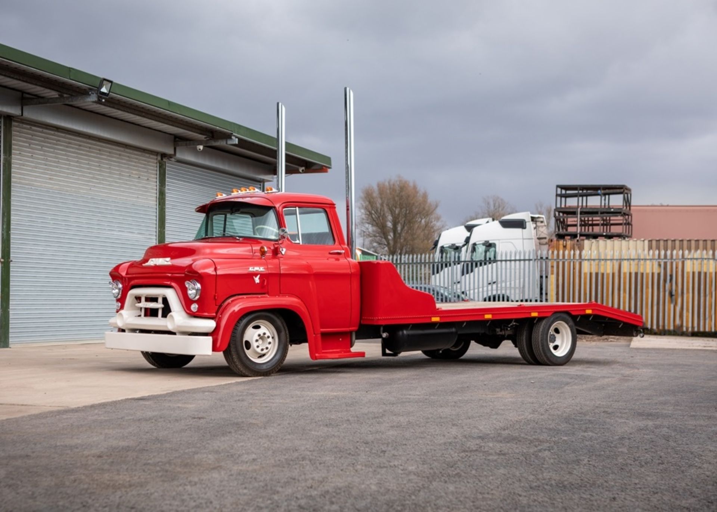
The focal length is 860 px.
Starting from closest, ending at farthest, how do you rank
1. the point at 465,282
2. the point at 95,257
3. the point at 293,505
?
the point at 293,505
the point at 95,257
the point at 465,282

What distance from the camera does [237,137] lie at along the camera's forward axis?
69.1 feet

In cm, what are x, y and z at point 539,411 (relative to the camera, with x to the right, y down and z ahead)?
(153, 132, 728)

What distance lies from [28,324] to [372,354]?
6736 mm

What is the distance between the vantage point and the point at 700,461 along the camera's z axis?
527 cm

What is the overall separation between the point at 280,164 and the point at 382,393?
20.5 ft

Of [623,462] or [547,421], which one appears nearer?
[623,462]

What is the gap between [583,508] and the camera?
13.6 feet

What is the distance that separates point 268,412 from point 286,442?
4.56ft

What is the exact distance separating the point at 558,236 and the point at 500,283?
1039 centimetres

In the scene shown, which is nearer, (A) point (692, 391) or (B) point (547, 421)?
(B) point (547, 421)

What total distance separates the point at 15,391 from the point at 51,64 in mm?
8038

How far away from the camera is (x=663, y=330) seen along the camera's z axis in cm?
2136

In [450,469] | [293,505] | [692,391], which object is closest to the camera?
[293,505]

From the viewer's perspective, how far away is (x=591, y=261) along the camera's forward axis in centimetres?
2162

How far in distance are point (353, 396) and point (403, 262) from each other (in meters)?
15.9

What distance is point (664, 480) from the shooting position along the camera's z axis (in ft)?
15.5

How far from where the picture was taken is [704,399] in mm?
8242

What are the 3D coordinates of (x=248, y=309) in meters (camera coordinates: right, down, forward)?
(-1.27, 0.62, 9.87)

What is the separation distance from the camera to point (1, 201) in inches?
621

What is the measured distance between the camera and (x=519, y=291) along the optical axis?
22281mm

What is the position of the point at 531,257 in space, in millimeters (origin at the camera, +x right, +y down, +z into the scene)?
(4487, 44, 22281)
